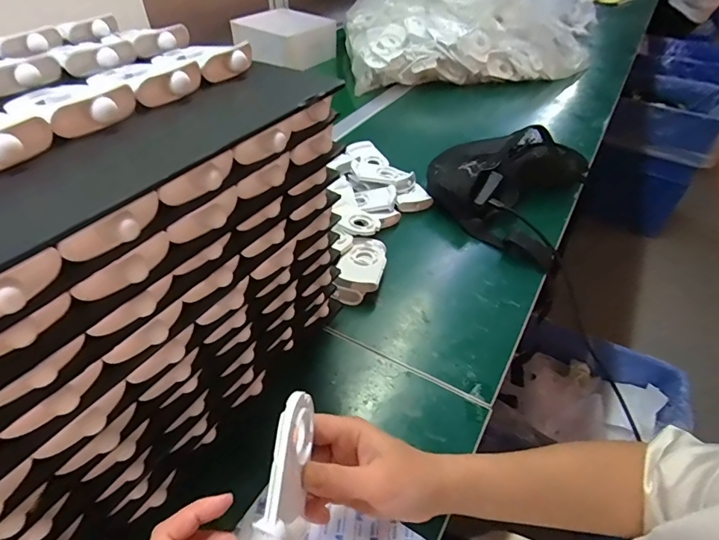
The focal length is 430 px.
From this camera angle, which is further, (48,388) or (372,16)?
(372,16)

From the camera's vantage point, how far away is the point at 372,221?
61.8 centimetres

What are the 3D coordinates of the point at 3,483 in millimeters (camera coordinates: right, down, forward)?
(-191, 115, 233)

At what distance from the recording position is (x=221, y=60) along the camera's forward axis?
343 mm

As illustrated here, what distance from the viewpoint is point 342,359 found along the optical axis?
0.475 metres

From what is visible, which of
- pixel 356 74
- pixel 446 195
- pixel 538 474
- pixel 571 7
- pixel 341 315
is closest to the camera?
pixel 538 474

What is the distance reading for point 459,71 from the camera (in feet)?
3.709

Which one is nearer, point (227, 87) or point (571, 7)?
point (227, 87)

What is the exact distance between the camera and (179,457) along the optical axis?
1.237 feet

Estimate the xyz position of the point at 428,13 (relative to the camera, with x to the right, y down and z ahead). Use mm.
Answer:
(186, -694, 1172)

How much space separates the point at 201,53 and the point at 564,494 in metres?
0.467

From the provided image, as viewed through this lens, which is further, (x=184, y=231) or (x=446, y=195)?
(x=446, y=195)

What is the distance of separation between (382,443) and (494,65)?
1164 mm

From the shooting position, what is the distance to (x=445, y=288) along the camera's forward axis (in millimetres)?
558

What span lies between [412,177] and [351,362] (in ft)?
1.203

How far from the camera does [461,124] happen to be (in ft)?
4.334

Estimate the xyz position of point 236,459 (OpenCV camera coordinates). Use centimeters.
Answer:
(-11.5, 17.8, 40.7)

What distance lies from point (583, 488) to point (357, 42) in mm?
1115

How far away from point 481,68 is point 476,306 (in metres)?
0.886

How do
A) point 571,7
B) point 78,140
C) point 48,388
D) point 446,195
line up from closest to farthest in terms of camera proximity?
point 48,388, point 78,140, point 446,195, point 571,7

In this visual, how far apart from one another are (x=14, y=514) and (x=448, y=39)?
1.217 m

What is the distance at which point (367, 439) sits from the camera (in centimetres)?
31.1

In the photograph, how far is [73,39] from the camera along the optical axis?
41.4 cm
